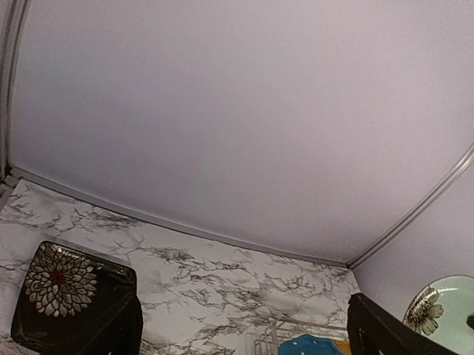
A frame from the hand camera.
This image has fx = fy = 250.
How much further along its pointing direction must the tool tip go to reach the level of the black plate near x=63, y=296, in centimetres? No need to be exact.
14 centimetres
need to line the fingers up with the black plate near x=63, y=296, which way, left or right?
Left
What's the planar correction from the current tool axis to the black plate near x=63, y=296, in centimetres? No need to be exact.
Left: 29 centimetres, down: 21 centimetres
